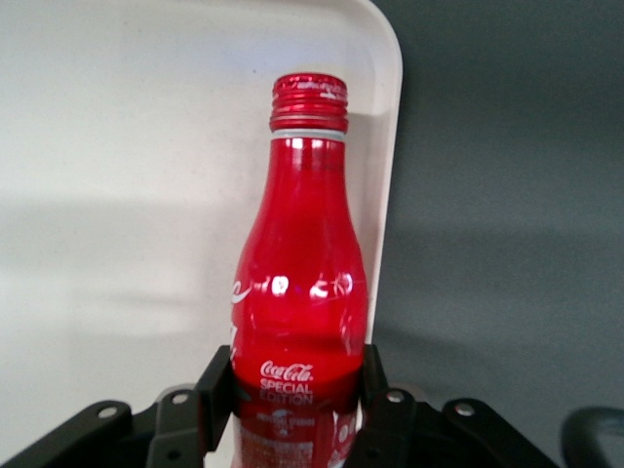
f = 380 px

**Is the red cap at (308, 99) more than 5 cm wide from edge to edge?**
no

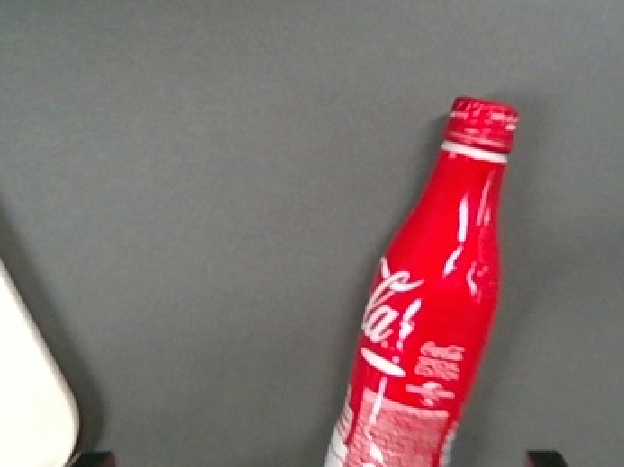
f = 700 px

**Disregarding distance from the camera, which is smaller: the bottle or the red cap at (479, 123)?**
the red cap

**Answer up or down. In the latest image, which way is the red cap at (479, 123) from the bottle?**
up

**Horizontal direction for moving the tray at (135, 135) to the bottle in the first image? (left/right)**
right

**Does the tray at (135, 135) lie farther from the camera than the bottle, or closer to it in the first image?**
farther

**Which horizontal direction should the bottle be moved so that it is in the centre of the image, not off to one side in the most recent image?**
left

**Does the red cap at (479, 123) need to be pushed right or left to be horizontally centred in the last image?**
left

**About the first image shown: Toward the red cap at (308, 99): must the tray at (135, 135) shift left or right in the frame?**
right

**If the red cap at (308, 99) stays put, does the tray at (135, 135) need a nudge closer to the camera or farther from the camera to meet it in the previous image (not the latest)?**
closer

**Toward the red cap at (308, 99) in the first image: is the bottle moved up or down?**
up

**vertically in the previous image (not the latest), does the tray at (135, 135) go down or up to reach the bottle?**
down

